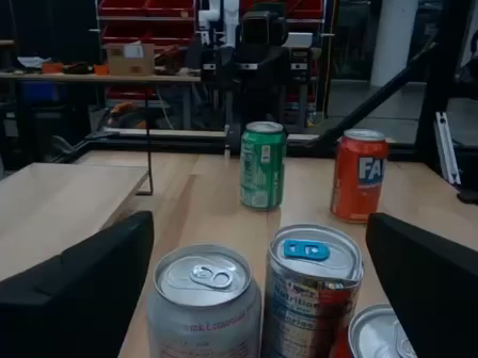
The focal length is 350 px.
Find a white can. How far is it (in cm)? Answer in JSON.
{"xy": [205, 303], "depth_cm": 17.3}
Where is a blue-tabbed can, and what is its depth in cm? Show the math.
Pixel: (314, 286)
Endpoints: (266, 289), (356, 294)
Span in the image = √((356 - 266)² + (294 - 289)²) = 90 px
Real span ≈ 4.8 cm
Distance = focal length × real span / span in the image = 350 × 4.8 / 90 = 18.7 cm
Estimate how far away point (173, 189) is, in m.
0.587
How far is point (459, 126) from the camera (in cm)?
442.3
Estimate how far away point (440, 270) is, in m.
0.075
